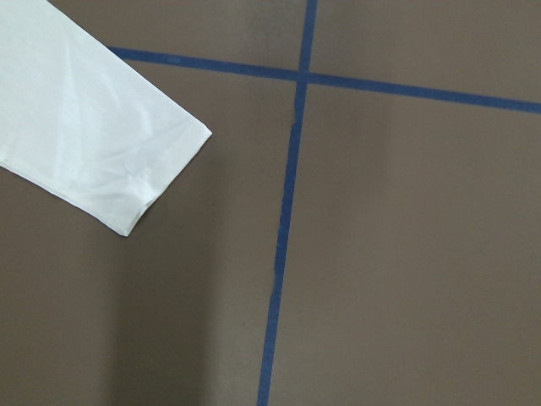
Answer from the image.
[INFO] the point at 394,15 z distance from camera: 14.6 in
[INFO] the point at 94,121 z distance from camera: 14.2 in
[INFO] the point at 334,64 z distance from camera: 14.5 in
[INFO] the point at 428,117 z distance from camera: 14.5 in
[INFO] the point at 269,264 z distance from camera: 14.2 in
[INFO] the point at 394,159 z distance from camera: 14.4 in
